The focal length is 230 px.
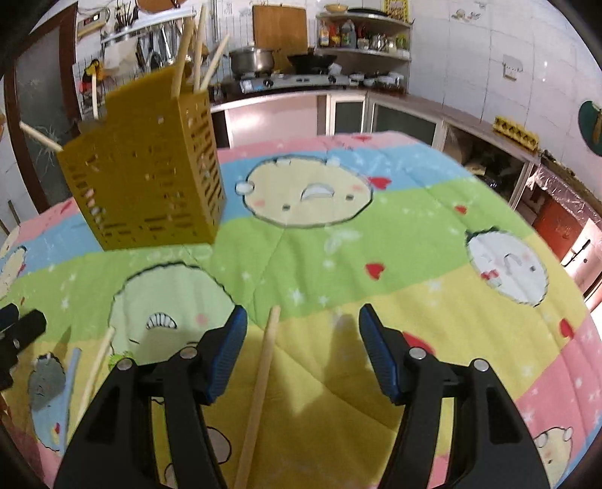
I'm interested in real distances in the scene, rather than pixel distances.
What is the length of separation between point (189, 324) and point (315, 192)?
0.171 meters

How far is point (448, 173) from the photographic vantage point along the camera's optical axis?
0.254m

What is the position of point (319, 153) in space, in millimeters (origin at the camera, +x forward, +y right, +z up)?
(306, 25, 131)

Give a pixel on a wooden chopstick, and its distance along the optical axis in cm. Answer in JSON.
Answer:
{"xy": [263, 376], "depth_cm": 11.5}

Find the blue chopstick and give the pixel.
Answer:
(73, 372)

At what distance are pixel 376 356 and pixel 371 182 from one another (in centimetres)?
20.7

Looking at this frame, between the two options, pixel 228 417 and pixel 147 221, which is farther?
pixel 147 221

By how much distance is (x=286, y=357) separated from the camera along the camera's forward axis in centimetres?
12.3

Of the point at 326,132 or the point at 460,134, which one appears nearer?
the point at 460,134

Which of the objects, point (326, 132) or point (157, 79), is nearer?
point (157, 79)

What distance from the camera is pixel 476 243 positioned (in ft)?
0.556

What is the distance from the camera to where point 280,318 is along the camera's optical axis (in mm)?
142

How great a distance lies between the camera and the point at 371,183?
24.7 centimetres

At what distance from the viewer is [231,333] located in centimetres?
9.2

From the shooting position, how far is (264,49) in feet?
2.888

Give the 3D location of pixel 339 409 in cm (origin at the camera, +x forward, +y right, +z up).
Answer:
(9.9, 2.0, -8.6)

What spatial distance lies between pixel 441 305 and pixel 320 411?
0.341 feet

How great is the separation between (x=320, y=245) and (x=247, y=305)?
0.240 feet

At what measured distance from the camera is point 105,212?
0.163 meters

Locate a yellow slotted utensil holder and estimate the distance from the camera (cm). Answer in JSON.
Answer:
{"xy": [150, 172], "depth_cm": 14.8}
